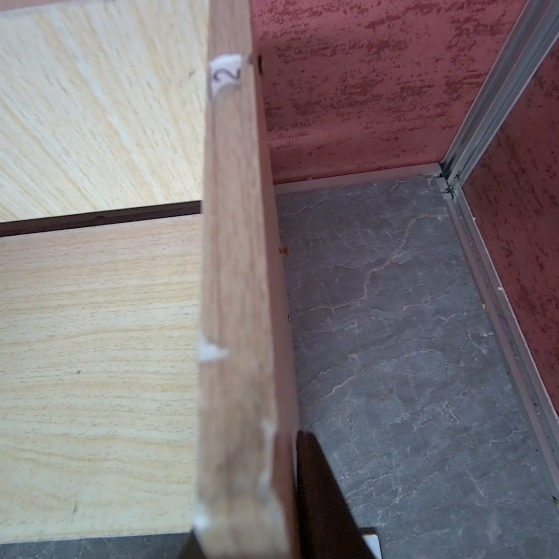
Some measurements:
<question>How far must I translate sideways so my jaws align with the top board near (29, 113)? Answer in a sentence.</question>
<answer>The lateral move that lines the hand up with the top board is 9.2 cm left.</answer>
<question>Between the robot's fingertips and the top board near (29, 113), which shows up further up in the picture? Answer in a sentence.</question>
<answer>The top board near (29, 113) is further up in the picture.</answer>
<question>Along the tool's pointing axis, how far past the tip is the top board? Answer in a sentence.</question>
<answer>In the gripper's forward direction, the gap from the tips to the top board measures 6.7 cm.</answer>
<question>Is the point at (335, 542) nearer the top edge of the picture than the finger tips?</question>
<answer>No.</answer>
